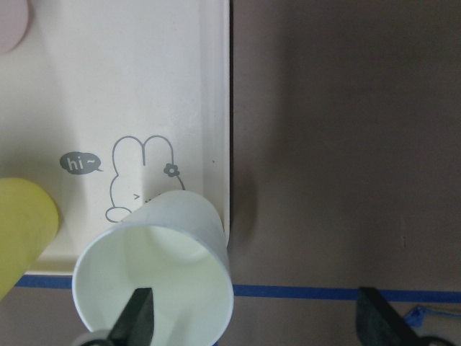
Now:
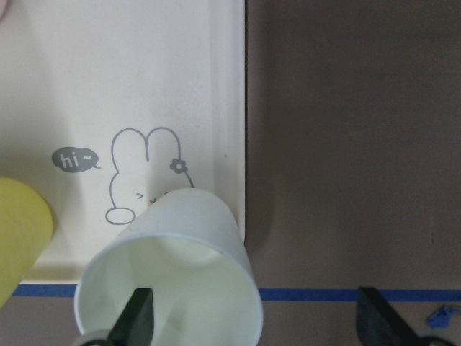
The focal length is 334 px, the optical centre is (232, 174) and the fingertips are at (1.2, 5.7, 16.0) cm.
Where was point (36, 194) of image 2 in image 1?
[45, 193]
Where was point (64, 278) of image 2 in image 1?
[65, 270]
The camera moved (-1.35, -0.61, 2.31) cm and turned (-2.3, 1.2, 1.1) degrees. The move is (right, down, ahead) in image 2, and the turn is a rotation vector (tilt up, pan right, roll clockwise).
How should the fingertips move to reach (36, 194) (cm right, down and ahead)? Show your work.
Match in image 1: (45, 193)
Lens distortion: small
With the camera's turn undone = (45, 193) rotated by (2.3, -1.2, -1.1) degrees = (36, 183)
Disparity in y = 183 - 194 = -11 px
Pixels from centre = 183 - 174 = 9 px
Depth = (focal length · move down - pixels from centre · move ahead) / disparity = (334 · (-0.61) - 9 · 2.31) / (-11) = (-203.74 - 20.79) / (-11) = -224.53 / (-11) = 20.4 cm
Right of the camera = (x - centre x) · depth / focal length = (36 - 232) · 20.4 / 334 = -12.0 cm
Down from the camera = (y - centre y) · depth / focal length = (194 - 174) · 20.4 / 334 = 1.2 cm
From the fingertips = (right, down, depth) - fingertips = (-12.0, 1.2, 20.4) - (1.2, 5.7, 16.0) = (-13.2, -4.5, 4.4) cm
Between the fingers? no
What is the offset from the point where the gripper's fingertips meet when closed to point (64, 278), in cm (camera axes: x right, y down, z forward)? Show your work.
Match in image 1: (65, 270)
Lens distortion: small
With the camera's turn undone = (65, 270) rotated by (2.3, -1.2, -1.1) degrees = (60, 260)
Disparity in y = 260 - 278 = -18 px
Pixels from centre = 260 - 174 = 86 px
Depth = (focal length · move down - pixels from centre · move ahead) / disparity = (334 · (-0.61) - 86 · 2.31) / (-18) = (-203.74 - 198.66) / (-18) = -402.4 / (-18) = 22.4 cm
Right of the camera = (x - centre x) · depth / focal length = (64 - 232) · 22.4 / 334 = -11.3 cm
Down from the camera = (y - centre y) · depth / focal length = (278 - 174) · 22.4 / 334 = 7.0 cm
From the fingertips = (right, down, depth) - fingertips = (-11.3, 7.0, 22.4) - (1.2, 5.7, 16.0) = (-12.5, 1.3, 6.4) cm
Between the fingers? no
